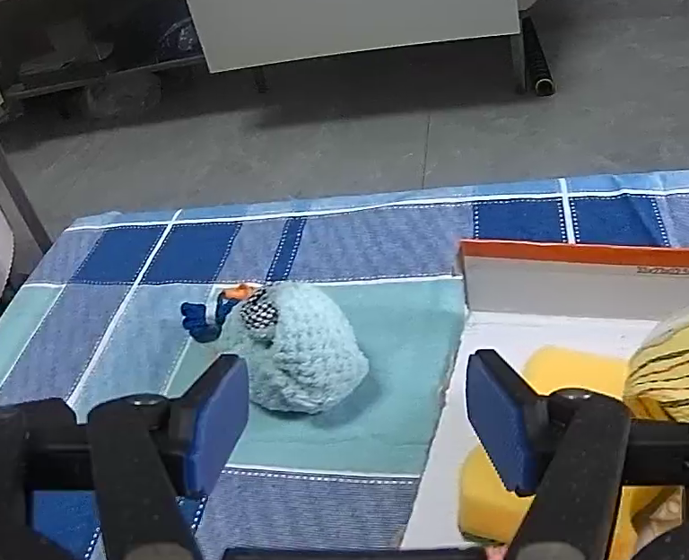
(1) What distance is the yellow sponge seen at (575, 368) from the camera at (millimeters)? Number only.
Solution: 269
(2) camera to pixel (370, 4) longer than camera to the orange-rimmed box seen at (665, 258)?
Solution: Yes
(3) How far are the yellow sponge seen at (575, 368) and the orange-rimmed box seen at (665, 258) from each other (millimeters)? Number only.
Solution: 77
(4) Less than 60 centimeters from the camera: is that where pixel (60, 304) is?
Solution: Yes
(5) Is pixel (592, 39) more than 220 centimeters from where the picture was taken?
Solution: No
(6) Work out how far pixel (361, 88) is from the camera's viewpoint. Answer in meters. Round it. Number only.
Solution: 1.40
